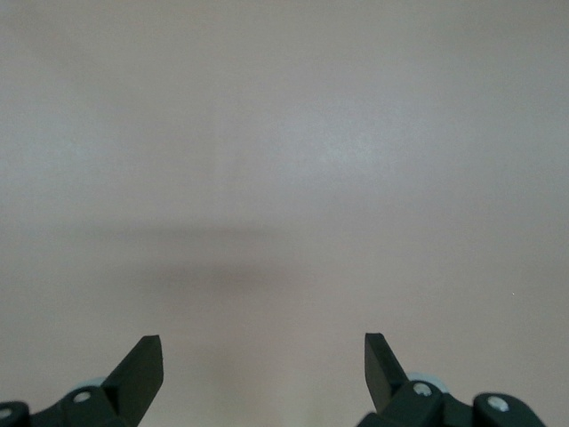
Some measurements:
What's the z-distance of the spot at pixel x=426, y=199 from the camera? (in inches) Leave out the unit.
24.8

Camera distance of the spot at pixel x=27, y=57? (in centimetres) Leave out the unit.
61.1

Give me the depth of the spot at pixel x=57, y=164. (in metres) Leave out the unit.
0.631

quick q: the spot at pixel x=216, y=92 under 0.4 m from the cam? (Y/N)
N.

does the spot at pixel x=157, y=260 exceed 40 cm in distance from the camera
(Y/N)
Y.

